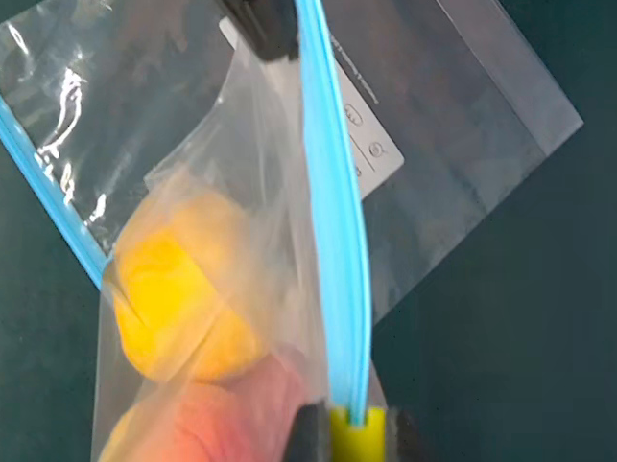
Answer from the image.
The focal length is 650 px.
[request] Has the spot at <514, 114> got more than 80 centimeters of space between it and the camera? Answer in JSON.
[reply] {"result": false}
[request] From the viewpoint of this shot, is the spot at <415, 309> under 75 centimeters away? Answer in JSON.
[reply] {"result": true}
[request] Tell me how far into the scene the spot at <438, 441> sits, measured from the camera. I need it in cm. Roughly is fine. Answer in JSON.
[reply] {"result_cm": 42}
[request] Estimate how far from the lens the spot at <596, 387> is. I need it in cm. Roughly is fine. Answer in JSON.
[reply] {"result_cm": 45}
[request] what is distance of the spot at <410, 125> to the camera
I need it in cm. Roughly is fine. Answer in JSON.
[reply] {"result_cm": 44}
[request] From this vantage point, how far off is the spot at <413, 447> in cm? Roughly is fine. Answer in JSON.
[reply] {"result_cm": 9}
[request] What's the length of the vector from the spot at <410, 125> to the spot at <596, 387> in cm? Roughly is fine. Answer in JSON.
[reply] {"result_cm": 20}
